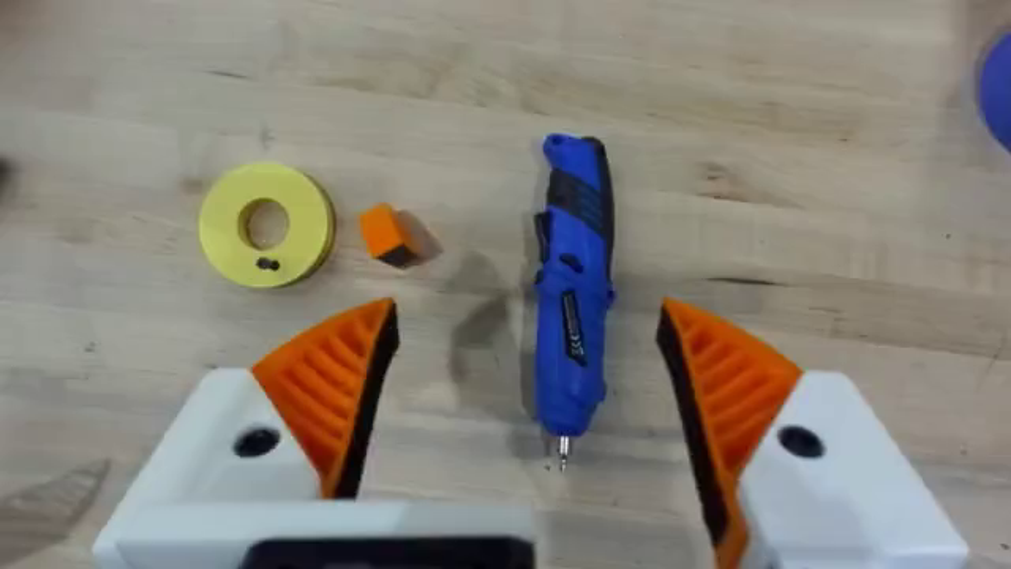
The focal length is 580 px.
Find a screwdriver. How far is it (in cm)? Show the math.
Location: (571, 277)
Edge pixels: (574, 136), (574, 437)
Apparent size = 437 - 136 = 301 px
True size ≈ 20.2 cm
Depth = focal length · true size / apparent size = 580 · 20.2 / 301 = 38.9 cm
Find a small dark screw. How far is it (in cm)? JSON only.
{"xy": [270, 264], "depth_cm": 39.7}
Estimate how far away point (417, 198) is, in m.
0.424
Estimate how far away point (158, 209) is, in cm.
41.8
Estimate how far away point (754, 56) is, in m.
0.437
